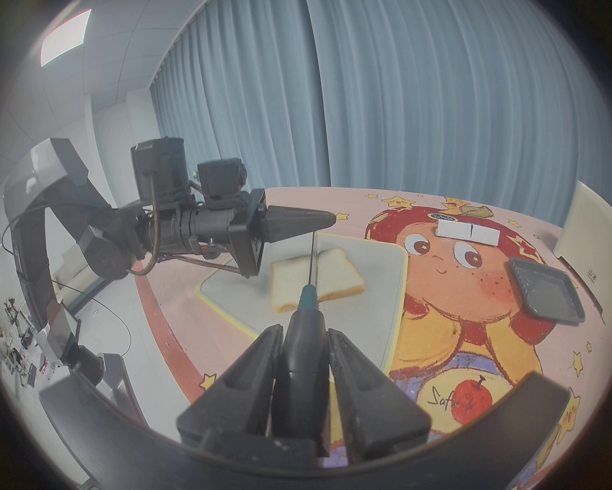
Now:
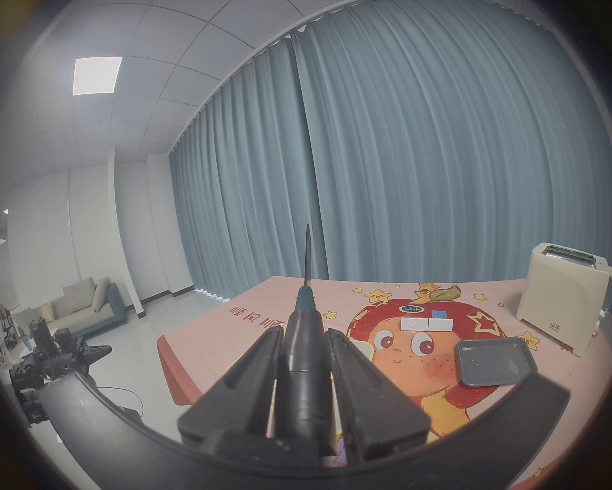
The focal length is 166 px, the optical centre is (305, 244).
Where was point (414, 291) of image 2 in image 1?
[441, 202]
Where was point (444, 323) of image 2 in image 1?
[489, 235]
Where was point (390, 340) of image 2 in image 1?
[426, 245]
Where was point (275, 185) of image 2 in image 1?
[271, 94]
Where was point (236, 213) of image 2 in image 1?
[228, 132]
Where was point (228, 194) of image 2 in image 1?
[217, 113]
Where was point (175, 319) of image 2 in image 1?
hidden
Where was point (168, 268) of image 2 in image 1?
hidden
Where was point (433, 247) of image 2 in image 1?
[451, 174]
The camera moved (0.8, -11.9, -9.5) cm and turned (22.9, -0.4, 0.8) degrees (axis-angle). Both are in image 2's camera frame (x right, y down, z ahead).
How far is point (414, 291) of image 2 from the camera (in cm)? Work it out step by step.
Same point in image 1: (441, 202)
Lens distortion: too large to triangulate
Depth by eye ~ 45.8 cm
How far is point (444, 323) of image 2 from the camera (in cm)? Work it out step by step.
Same point in image 1: (489, 235)
Lens distortion: too large to triangulate
Depth by eye ~ 26.8 cm
